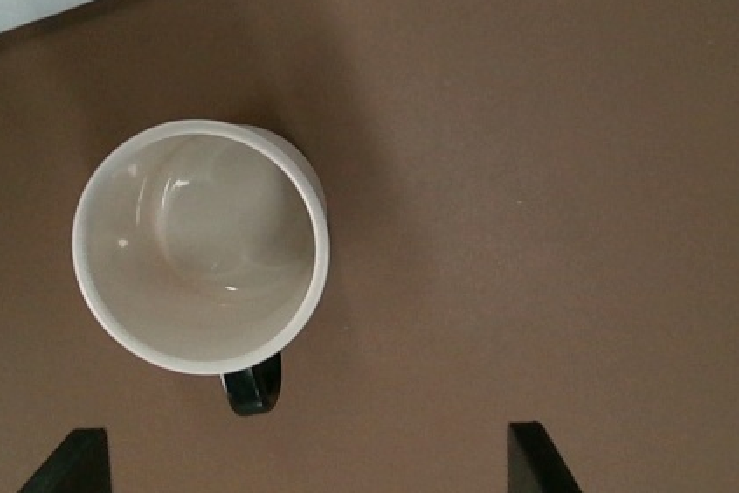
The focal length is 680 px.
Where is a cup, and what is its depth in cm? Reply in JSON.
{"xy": [201, 247], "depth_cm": 33.2}
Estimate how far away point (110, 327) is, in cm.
25.6
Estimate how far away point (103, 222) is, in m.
0.27
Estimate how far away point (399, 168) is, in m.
0.33
